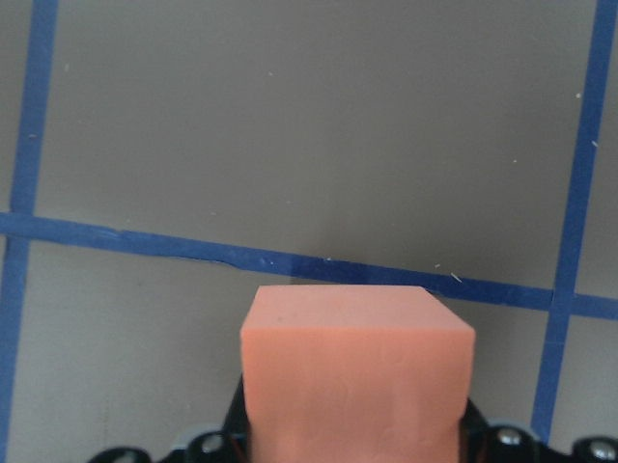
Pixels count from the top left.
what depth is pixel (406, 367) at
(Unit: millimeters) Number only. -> 121
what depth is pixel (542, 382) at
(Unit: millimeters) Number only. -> 202
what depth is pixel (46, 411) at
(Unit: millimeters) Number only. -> 189
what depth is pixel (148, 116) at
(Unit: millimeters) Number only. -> 185
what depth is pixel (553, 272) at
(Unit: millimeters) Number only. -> 199
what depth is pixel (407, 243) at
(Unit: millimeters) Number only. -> 194
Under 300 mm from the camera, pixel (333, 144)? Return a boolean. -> True
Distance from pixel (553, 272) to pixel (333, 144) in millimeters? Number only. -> 113
